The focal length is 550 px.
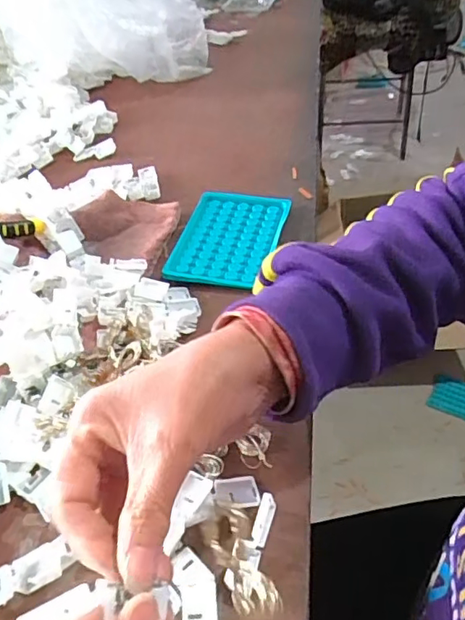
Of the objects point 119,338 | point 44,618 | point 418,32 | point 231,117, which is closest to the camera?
point 44,618

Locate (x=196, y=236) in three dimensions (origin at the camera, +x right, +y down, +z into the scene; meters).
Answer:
(-0.036, -0.073, 0.541)

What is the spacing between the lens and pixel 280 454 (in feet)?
1.207

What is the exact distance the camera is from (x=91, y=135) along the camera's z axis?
2.353 feet

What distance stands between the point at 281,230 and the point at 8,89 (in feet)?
1.732

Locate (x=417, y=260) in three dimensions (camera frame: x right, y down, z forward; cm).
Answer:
(10.7, -2.9, 31.7)

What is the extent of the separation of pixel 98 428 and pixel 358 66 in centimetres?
220.9

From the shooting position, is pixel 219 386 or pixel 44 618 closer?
pixel 44 618

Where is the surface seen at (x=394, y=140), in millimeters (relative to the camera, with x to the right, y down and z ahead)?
(629, -661, 2129)

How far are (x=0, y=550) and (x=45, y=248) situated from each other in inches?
11.21

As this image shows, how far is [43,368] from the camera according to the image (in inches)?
16.39

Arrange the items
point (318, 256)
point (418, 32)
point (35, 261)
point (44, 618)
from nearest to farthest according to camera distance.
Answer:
point (44, 618)
point (318, 256)
point (35, 261)
point (418, 32)

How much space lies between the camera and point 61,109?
751 millimetres

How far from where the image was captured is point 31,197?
23.05 inches

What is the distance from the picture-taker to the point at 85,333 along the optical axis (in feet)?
1.492

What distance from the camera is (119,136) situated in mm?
718

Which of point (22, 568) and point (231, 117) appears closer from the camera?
point (22, 568)

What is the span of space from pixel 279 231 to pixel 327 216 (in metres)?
0.974

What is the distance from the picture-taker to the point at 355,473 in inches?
44.70

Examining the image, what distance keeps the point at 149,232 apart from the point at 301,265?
0.905ft

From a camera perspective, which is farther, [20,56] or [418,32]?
[418,32]

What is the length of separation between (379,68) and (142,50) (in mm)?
1699

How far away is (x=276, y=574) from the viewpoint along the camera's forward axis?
322mm
